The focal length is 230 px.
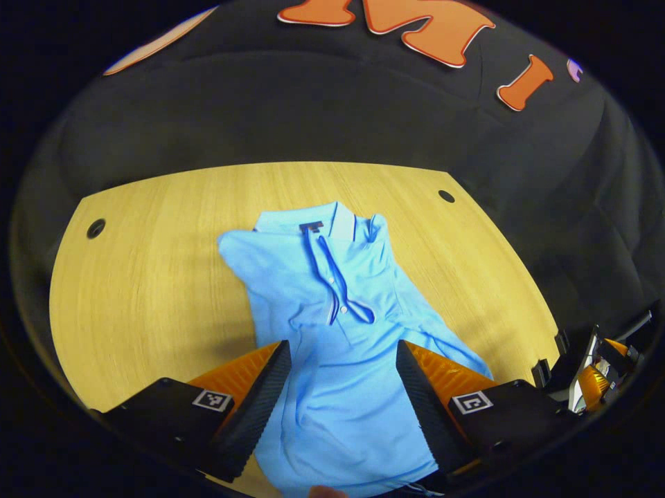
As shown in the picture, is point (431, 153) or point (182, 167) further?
point (431, 153)

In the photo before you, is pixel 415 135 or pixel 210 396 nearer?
pixel 210 396

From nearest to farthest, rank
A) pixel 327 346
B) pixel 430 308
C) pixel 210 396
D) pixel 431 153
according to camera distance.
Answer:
1. pixel 210 396
2. pixel 327 346
3. pixel 430 308
4. pixel 431 153

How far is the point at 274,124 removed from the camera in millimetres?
362

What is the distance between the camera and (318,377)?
8.54 inches

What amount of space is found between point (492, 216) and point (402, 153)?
476mm

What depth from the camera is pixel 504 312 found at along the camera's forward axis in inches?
13.04

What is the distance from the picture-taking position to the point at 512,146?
40.8cm

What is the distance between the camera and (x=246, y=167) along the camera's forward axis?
0.456 m

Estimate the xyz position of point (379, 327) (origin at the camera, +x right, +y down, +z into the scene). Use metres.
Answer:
(0.061, 0.119, 0.273)

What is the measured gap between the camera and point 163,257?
0.268m

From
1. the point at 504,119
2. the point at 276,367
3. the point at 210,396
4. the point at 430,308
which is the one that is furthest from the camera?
the point at 504,119

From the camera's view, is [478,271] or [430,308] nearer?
[430,308]

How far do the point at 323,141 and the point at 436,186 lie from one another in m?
0.379

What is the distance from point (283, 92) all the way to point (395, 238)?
14.76 inches

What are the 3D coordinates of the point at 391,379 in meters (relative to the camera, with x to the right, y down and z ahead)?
(0.072, 0.188, 0.229)

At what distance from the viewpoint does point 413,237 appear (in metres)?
0.413

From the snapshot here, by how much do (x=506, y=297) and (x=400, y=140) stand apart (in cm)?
49.0

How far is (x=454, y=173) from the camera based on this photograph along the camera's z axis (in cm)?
65.4

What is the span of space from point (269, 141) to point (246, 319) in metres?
0.390

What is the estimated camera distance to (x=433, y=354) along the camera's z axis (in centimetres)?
11.2

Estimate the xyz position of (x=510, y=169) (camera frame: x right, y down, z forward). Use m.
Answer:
(0.546, -0.286, 0.478)

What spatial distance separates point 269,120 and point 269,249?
28.7 centimetres
